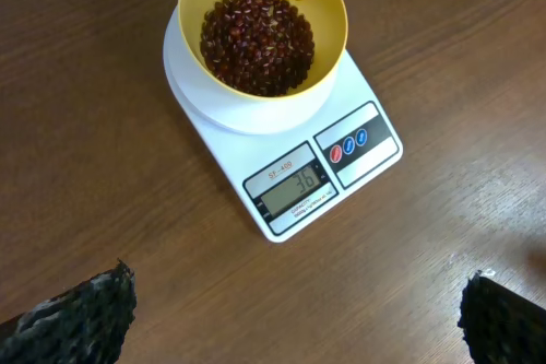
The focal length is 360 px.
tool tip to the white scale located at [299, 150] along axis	212 mm
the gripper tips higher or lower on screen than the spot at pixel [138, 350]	higher
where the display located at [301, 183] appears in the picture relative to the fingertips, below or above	above
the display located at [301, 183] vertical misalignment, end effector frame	75 mm down
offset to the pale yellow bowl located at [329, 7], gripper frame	19 mm right; 63 mm up; 231 mm forward
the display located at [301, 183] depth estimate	309 mm
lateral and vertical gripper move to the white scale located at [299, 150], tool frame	4 mm left; 50 mm down
